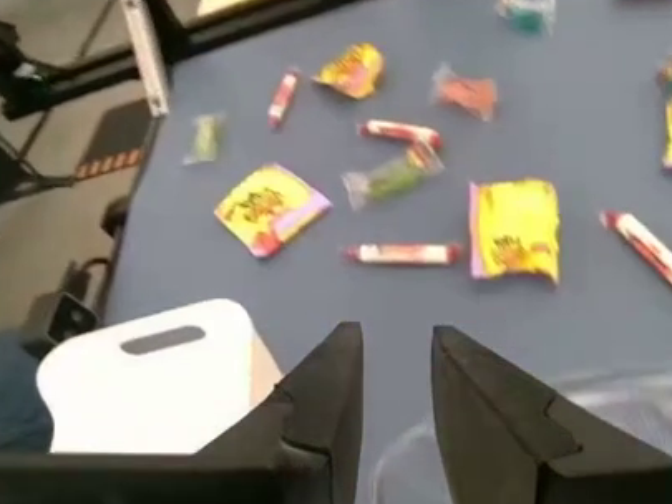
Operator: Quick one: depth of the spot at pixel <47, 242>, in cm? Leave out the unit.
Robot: 209.6
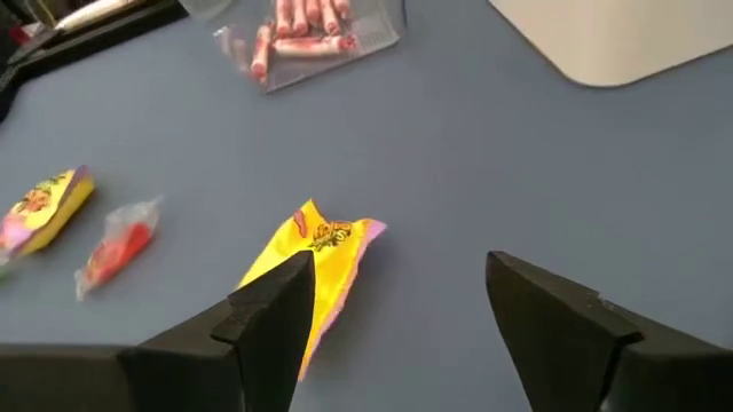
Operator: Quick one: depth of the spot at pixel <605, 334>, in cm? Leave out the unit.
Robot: 6.1
